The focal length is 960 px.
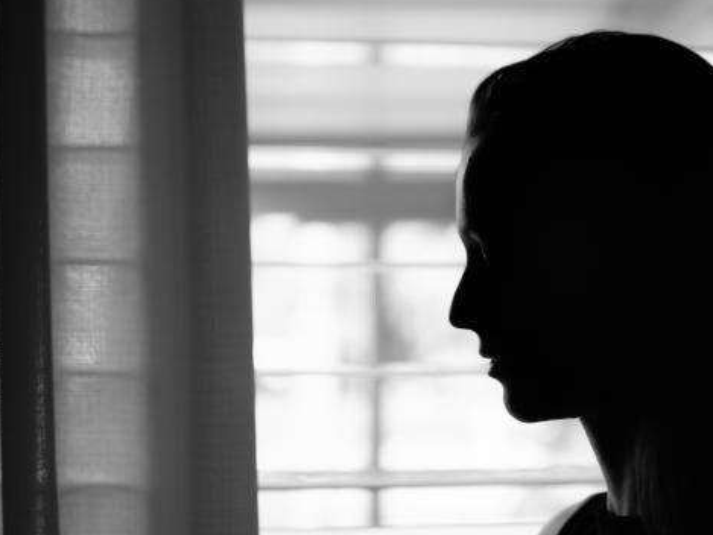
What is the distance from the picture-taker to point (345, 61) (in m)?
1.23

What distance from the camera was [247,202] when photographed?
3.62ft

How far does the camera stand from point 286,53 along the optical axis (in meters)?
1.23

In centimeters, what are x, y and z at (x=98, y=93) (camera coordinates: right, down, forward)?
(-29, -19, 113)

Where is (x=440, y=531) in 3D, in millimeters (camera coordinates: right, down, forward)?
(112, 353, 1262)

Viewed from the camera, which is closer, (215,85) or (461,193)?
(461,193)

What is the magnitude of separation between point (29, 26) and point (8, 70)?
0.05 m

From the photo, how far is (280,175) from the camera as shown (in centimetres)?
127

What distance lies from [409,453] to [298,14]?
586 millimetres

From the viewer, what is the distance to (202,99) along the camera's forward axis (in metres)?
1.11

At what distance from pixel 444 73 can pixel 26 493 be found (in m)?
0.71

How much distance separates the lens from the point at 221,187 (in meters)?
1.10

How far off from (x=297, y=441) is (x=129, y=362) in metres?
0.27

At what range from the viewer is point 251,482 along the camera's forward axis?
3.53 feet

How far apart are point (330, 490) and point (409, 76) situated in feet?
1.77

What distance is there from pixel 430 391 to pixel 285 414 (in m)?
0.19

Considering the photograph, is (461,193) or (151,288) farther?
(151,288)

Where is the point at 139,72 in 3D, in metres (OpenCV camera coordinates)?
(-0.24, -0.22, 1.12)

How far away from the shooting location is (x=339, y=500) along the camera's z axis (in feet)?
4.04

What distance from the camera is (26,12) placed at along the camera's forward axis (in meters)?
1.08
